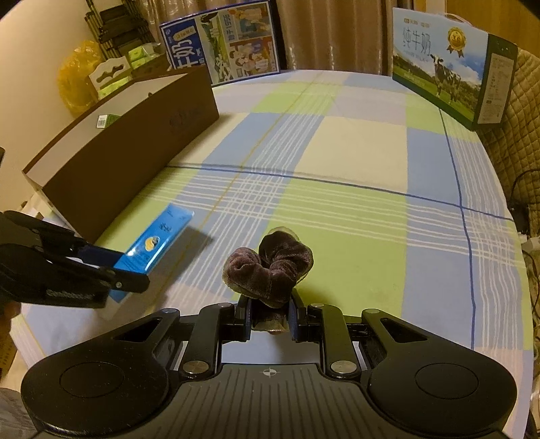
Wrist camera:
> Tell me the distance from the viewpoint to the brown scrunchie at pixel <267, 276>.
The depth is 5 in.
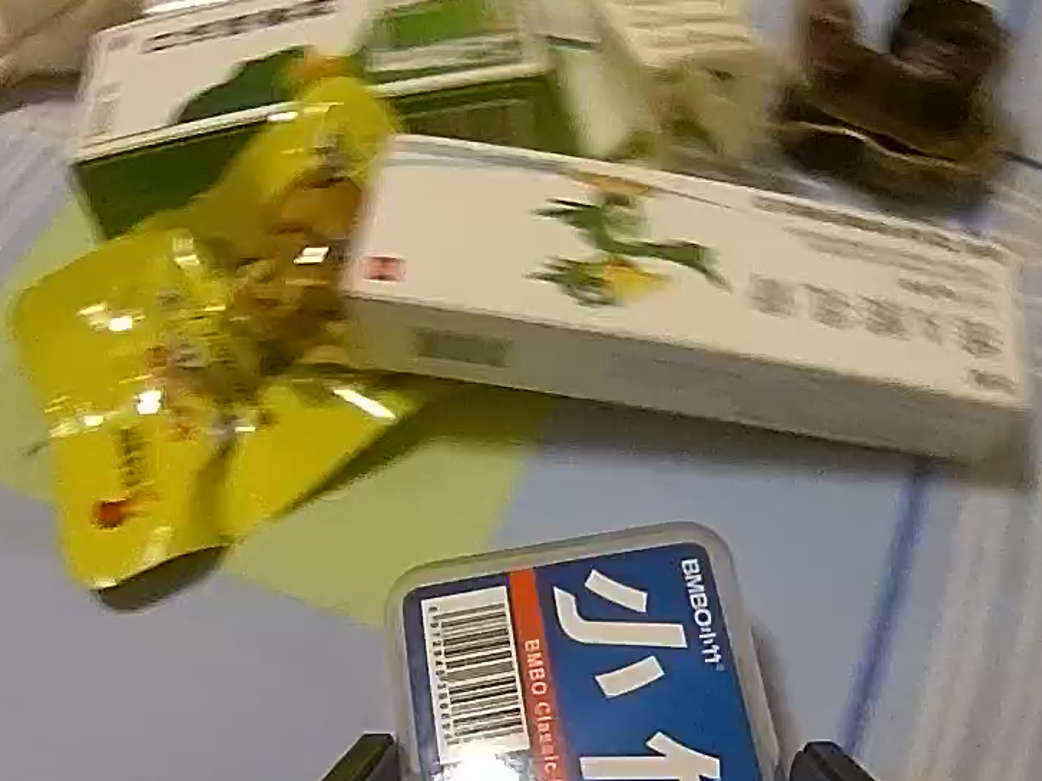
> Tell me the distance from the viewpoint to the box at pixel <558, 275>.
The depth is 7 in.
